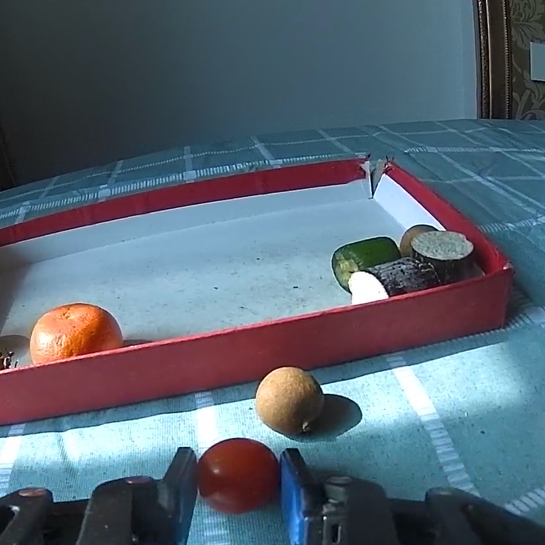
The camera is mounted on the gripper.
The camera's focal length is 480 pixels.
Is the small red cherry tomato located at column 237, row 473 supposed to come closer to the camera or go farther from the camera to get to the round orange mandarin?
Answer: farther
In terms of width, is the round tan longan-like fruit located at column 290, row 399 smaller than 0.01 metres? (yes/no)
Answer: no
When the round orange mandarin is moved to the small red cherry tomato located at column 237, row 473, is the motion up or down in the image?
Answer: down
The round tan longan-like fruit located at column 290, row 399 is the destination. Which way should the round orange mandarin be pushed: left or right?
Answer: right
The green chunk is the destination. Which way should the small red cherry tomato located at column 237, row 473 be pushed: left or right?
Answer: right
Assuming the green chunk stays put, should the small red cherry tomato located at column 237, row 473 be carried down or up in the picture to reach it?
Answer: up
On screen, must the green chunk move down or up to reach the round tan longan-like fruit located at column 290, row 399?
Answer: down
